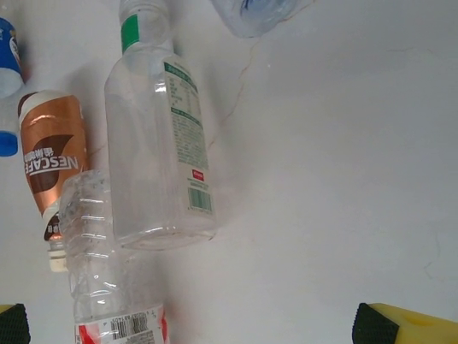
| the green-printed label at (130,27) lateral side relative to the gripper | left |
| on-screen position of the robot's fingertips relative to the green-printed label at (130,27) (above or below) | below |
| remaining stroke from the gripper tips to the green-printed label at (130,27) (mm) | 218 |
